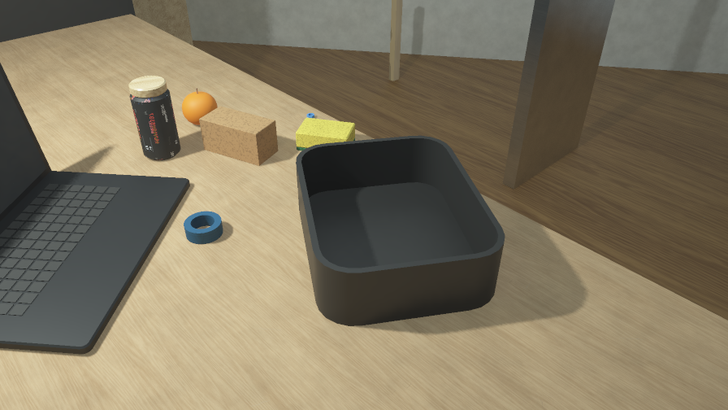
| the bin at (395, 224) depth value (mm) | 819 |
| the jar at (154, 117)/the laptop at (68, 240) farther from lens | jar |
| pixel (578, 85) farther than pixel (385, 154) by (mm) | 1237 |
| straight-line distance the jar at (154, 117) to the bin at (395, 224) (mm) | 419 |
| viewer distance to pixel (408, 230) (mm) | 808 |
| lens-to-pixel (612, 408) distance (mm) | 580 |
